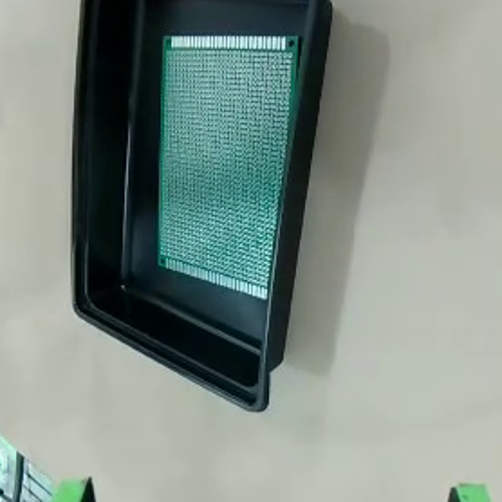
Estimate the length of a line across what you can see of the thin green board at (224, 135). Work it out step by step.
True size: about 11.9 cm
Edge pixels: (213, 282), (232, 36)
Size in pixels = sqrt((232 - 213)^2 + (282 - 36)^2) = 247 px
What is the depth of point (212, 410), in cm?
34.9
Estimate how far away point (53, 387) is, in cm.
44.8
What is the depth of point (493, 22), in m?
0.206
